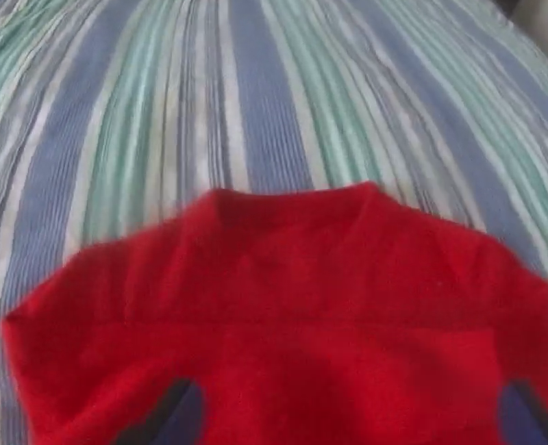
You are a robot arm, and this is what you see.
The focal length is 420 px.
What distance separates the striped bedspread located at (149,57) from the red sweater located at (286,337)?
=> 36.8 centimetres
What distance separates the point at (366,205) from the point at (135,132)?
=> 21.8 centimetres
What distance separates the point at (83,320) from the point at (381,263)?
=> 21.4 centimetres
What distance separates the point at (389,344) from the point at (351,245)?
=> 8.0 centimetres
Tell me the depth offset from the red sweater located at (286,337) to the striped bedspread located at (149,57).
=> 19.4 centimetres
the depth at the point at (381,263)?
=> 30.3 centimetres
